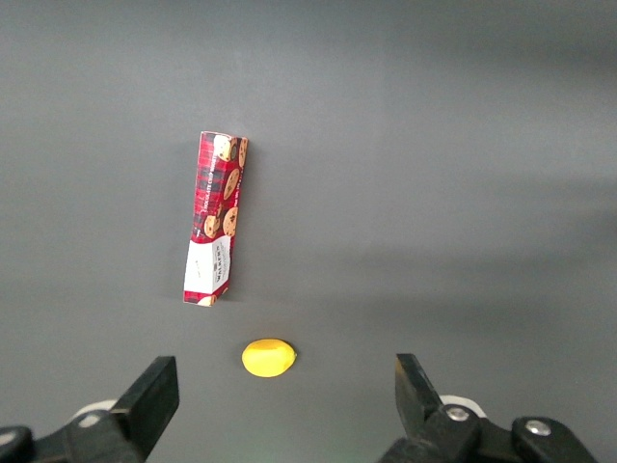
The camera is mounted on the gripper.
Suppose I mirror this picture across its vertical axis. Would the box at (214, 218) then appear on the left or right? right
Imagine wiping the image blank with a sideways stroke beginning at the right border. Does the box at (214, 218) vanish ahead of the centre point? no
